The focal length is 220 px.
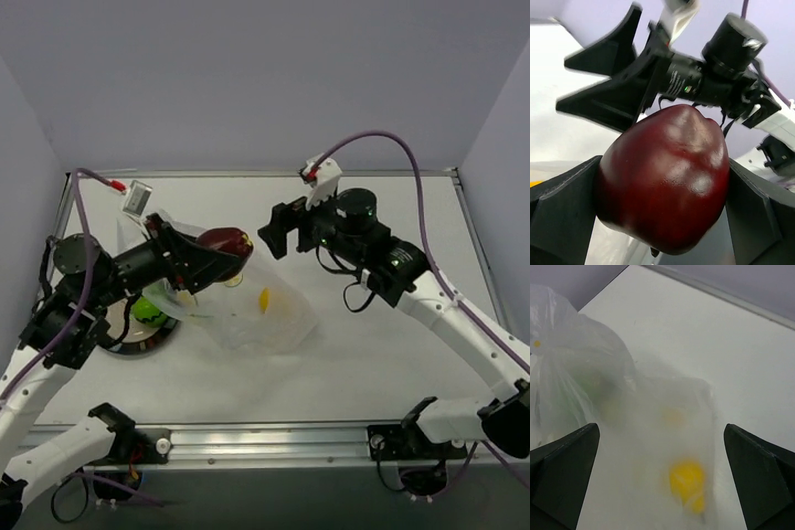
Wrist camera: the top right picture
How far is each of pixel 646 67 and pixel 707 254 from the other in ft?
2.04

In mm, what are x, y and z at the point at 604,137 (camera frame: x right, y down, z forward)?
(-180, 16, 677)

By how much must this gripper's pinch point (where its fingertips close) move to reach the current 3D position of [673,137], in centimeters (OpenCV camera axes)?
(0.5, -1.7, -4.3)

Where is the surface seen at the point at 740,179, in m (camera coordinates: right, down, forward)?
(0.038, 0.023, 0.102)

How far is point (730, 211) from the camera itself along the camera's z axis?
11.9 cm

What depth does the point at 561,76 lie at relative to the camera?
720 mm

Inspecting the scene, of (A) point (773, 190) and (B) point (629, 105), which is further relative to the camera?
(B) point (629, 105)

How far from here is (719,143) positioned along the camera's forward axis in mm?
117

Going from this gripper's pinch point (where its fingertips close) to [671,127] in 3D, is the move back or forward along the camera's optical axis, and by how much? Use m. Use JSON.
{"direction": "back", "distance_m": 0.040}

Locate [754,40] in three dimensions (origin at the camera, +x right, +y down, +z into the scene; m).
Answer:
(0.098, -0.098, 0.227)

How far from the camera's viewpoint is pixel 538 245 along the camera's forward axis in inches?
2.99

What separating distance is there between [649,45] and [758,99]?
171 mm

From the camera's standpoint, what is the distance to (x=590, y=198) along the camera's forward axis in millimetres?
122

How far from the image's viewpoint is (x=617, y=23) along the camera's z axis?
2.641ft

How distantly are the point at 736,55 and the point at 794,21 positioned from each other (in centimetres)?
47.4

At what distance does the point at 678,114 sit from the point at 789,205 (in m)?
0.07

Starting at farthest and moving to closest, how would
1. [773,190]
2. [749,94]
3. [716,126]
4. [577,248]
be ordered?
[749,94]
[716,126]
[577,248]
[773,190]

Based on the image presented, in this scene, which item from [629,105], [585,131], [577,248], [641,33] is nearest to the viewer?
[577,248]

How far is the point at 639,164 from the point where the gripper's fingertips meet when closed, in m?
0.05

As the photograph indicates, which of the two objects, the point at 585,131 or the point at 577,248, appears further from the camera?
the point at 585,131

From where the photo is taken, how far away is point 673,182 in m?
0.10

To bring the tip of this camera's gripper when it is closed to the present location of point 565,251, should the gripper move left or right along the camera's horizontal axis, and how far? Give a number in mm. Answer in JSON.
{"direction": "left", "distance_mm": 43}

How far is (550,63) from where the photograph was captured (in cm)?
72.7

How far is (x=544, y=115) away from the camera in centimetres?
59.7

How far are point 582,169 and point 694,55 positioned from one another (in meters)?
0.70

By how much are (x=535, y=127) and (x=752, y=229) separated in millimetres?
598

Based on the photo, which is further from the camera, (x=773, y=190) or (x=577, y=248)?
(x=577, y=248)
